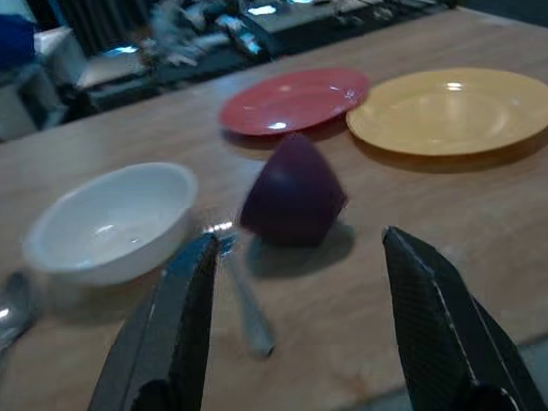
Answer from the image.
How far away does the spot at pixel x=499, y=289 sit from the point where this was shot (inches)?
11.6 in
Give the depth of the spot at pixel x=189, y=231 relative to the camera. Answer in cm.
42.7 cm
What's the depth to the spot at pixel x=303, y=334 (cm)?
30.2 cm
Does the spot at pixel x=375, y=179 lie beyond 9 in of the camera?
yes
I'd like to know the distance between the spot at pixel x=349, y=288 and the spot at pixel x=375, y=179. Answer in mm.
147 mm
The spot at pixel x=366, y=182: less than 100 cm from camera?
yes
